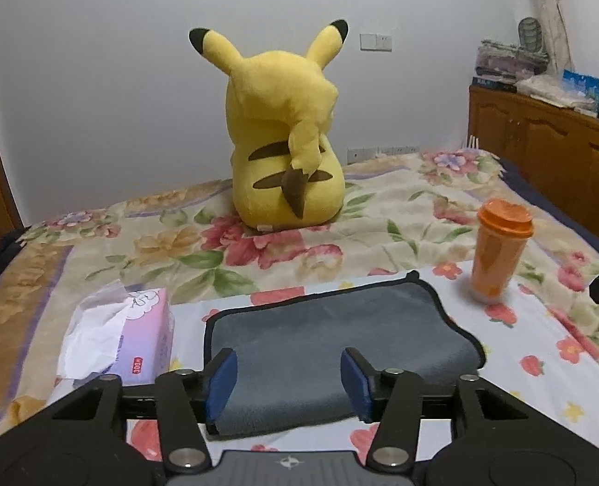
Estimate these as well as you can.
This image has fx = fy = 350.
Camera-to-surface at (300,369) range? A rough figure will do.
Looks like 34 cm.
Check if the surface at (505,335) is closer to camera than the surface at (86,335). Yes or no?
no
Where along the depth axis is the surface at (365,225), counting from the camera? A rough figure will do.
Around 68 cm.
Could you work out the distance between the surface at (58,322) and the surface at (505,335)? A rough figure will do.
It's about 65 cm.
Guess how far the surface at (398,342) is from the lens. A rough figure will do.
Looks like 36 cm.
Depth reading at the surface at (62,104)? A rough figure will do.
I'd estimate 125 cm.
is the surface at (58,322) further away than 19 cm from cam
Yes or no?
yes
